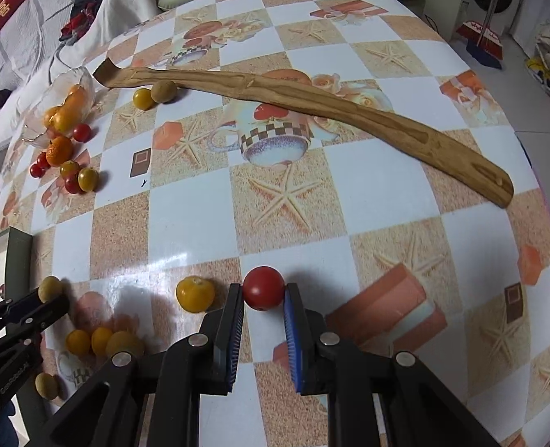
Taking depth into account, the spot at pixel [375, 51] and the spot at pixel [394, 168] are 13.8 centimetres apart.
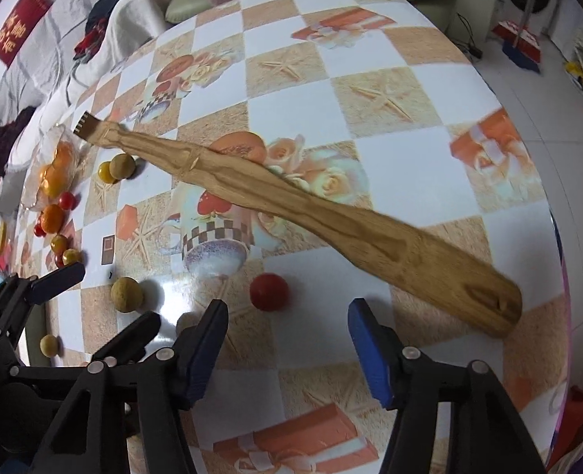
Taking depth into account, the spot at pixel [351, 362] and the spot at pixel [75, 198] are 32.4 centimetres apart.
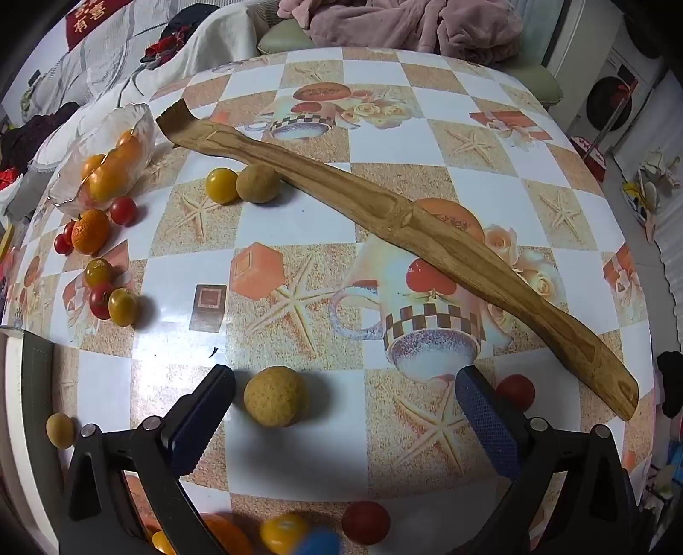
Taking depth into account, the spot at pixel [291, 441] and the spot at pixel [364, 506] are 4.4 centimetres apart.
